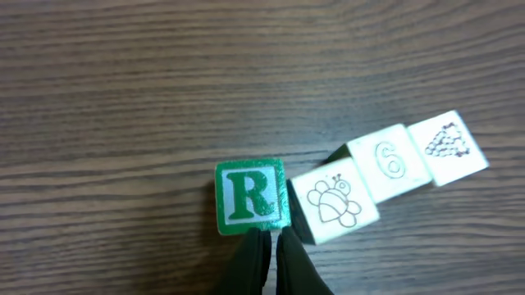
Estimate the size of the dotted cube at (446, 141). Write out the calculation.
Real size: about 3.0 cm
Opposite edges: (434, 117), (463, 177)
Size in the image = sqrt((463 - 434)^2 + (177 - 117)^2) = 67 px
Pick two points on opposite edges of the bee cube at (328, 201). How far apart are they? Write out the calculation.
Real size: about 2.9 cm
Opposite edges: (314, 169), (342, 234)
Size in the image = sqrt((342 - 314)^2 + (234 - 169)^2) = 71 px
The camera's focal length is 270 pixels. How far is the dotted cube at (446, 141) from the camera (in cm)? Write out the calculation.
Depth = focal length * real size / size in the image = 270 * 3.0 / 67 = 12.1 cm
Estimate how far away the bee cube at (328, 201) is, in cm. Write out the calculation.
Depth = focal length * real size / size in the image = 270 * 2.9 / 71 = 11.0 cm
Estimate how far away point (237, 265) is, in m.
0.066
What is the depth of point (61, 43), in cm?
15.9
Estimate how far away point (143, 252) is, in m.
0.129
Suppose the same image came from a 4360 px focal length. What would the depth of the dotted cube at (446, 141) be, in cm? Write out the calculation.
Depth = focal length * real size / size in the image = 4360 * 3.0 / 67 = 195.2 cm
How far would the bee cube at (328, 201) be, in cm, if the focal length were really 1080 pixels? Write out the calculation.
Depth = focal length * real size / size in the image = 1080 * 2.9 / 71 = 44.1 cm
